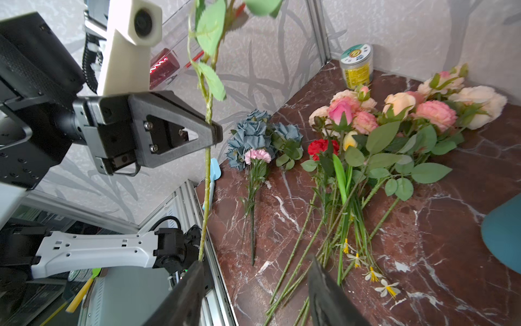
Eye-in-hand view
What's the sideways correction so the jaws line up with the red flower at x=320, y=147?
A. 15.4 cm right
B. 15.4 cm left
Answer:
A.
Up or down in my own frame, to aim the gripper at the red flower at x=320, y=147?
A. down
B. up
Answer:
A.
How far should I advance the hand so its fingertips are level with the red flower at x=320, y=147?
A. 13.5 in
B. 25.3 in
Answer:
A.
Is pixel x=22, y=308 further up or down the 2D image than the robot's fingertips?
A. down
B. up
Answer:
A.
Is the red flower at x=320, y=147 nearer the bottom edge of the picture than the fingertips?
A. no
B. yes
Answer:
A.
